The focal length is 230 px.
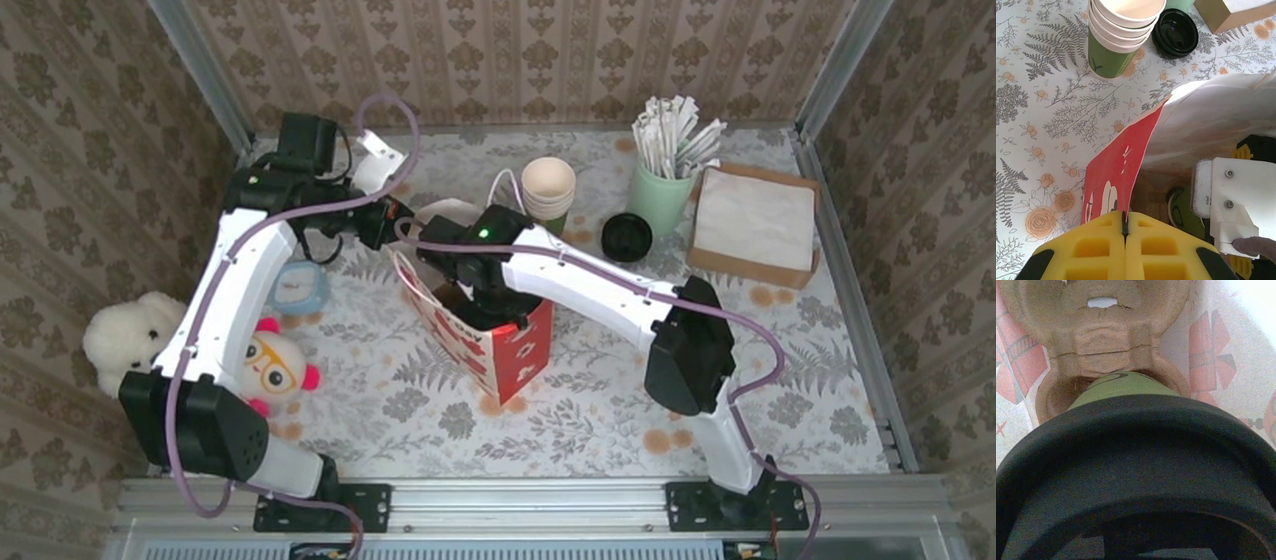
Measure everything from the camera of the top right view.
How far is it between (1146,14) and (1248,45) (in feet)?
1.205

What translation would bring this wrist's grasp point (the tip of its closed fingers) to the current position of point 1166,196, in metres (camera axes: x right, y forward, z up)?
(0.048, 0.234, -0.046)

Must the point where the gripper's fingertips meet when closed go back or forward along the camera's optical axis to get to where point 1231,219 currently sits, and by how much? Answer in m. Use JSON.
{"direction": "forward", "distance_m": 0.052}

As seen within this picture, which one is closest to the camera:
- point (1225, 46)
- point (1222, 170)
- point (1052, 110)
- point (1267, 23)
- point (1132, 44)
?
point (1222, 170)

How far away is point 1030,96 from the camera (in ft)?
1.134

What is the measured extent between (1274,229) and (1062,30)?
1.360 feet

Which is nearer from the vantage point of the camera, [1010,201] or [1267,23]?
[1010,201]

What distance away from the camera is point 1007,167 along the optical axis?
308mm

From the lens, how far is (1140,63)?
424mm

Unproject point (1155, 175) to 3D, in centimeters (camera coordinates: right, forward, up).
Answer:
(2.8, 32.9, -5.1)

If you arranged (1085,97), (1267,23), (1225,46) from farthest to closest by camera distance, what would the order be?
(1267,23) → (1225,46) → (1085,97)

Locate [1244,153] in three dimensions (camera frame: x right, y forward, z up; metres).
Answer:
(0.103, 0.223, -0.013)

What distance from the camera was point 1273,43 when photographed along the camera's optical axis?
0.553 m

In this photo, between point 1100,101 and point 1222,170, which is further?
point 1100,101

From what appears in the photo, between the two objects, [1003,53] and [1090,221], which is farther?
[1003,53]

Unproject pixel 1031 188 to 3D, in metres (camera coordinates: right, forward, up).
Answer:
(-0.147, 0.311, -0.068)

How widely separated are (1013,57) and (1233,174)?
366 millimetres

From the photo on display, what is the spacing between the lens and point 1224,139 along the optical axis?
233mm

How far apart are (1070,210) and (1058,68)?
23.1 centimetres

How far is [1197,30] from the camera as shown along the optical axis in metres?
0.444

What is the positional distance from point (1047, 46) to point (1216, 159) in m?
0.346

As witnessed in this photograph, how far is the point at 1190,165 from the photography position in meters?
0.295

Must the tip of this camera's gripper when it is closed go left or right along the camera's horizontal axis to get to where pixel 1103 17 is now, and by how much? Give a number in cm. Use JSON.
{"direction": "left", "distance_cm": 3.2}

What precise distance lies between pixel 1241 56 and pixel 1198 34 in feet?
0.419

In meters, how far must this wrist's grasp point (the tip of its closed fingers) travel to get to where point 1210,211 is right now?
0.082

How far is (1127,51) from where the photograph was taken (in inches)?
12.01

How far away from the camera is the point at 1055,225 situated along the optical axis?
12.09 inches
